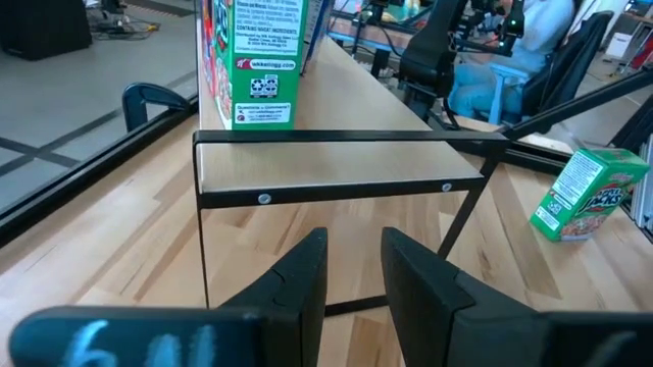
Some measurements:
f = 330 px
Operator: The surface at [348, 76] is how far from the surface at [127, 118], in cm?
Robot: 37.3 centimeters
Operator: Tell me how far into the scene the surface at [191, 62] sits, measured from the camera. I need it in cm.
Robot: About 306.7 centimeters from the camera.
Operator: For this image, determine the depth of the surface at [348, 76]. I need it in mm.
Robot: 380 millimeters, roughly.
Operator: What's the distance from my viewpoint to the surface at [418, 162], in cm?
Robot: Estimated at 24.3 centimeters.
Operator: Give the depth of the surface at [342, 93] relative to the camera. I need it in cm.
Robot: About 33.2 centimeters from the camera.
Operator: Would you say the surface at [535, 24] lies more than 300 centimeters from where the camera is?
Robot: no
